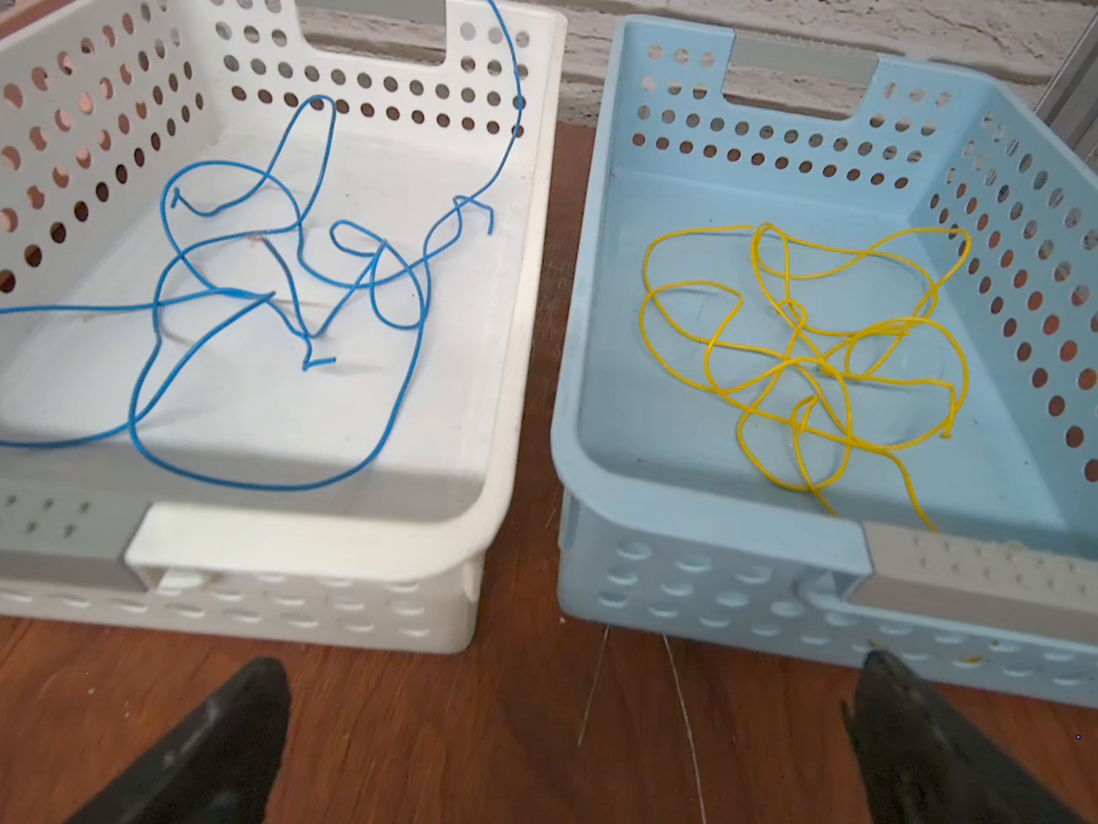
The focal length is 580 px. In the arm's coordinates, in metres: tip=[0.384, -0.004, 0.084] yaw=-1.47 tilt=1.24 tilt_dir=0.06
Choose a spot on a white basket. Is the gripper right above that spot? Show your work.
White basket: at (312, 540)
Going straight down, the gripper lands at: (543, 788)
Gap right in the image ≈ -0.047 m
Gap up in the image ≈ 0.019 m
Image right, in the arm's axes = (cos(yaw), sin(yaw)) = (cos(-1.47), sin(-1.47)) = (0.101, -0.995)
Image up, in the arm's axes = (-sin(yaw), cos(yaw)) = (0.995, 0.101)
Move = gap right * image right + gap up * image up = -0.047 * (0.101, -0.995) + 0.019 * (0.995, 0.101) = (0.014, 0.049) m
Target = tip + move = (0.384, -0.004) + (0.014, 0.049) = (0.398, 0.045) m
Length of the move = sqrt(0.014^2 + 0.049^2) = 0.051 m
Lined up (within 0.02 m)? 0.051 >= 0.02, so no
